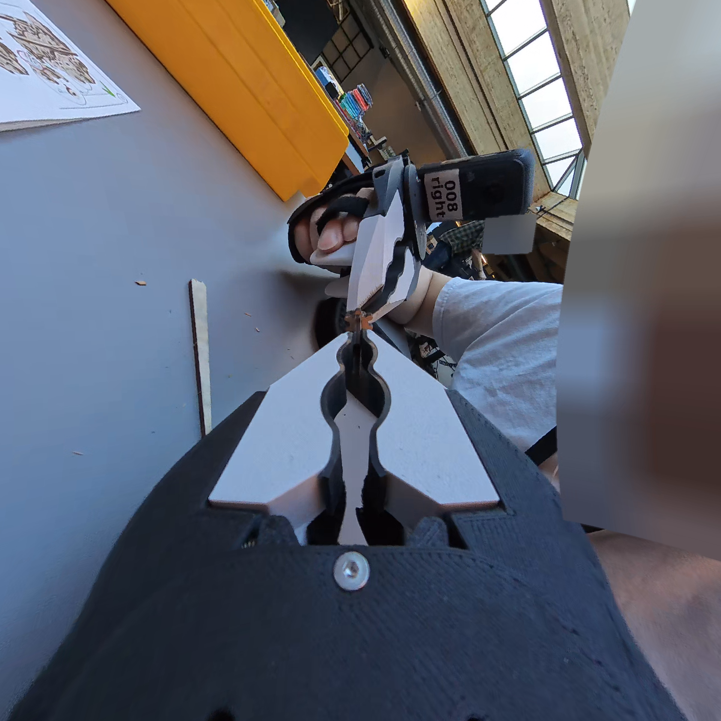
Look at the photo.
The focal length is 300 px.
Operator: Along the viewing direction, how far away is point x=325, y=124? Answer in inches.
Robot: Depth: 12 in.
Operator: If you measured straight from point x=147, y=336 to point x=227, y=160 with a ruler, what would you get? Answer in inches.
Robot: About 10 in.
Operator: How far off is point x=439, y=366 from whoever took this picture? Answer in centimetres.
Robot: Its depth is about 346 cm.
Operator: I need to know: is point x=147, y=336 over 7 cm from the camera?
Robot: yes
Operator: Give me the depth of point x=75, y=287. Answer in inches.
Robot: Somewhere near 5 in.
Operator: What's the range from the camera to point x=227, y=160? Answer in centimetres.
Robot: Roughly 30 cm.
